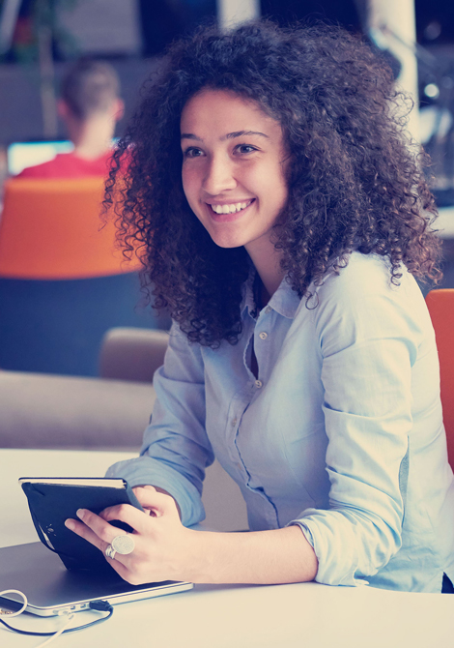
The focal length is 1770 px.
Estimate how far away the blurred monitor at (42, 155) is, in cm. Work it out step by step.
Edges: (8, 170), (71, 142)
Actual size ≈ 22.4 cm
Apparent size = √((71 − 8)² + (170 − 142)²) = 69 px
Depth = focal length × actual size ÷ apparent size = 1770 × 22.4 ÷ 69 = 574.6 cm
